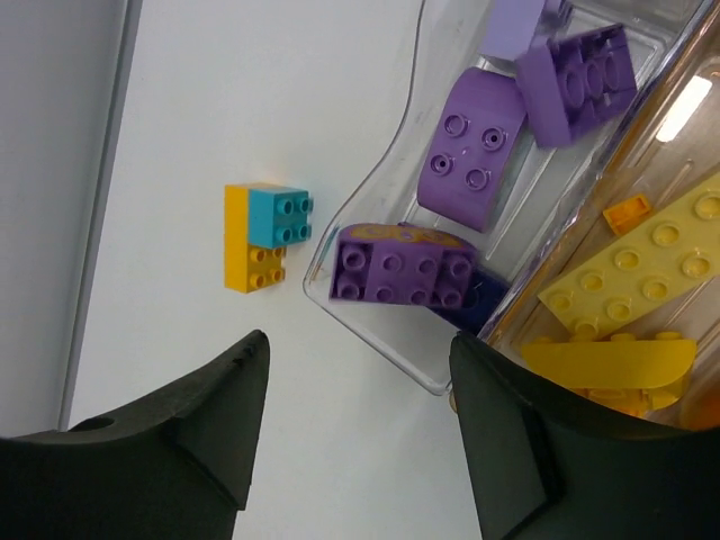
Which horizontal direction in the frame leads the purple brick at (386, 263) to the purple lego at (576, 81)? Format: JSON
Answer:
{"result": "right"}
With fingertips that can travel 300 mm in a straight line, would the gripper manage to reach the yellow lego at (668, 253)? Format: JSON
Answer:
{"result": true}
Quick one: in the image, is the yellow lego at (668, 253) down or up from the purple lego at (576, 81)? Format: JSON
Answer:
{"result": "down"}
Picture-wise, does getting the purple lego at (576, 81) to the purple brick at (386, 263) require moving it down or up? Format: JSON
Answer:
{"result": "down"}
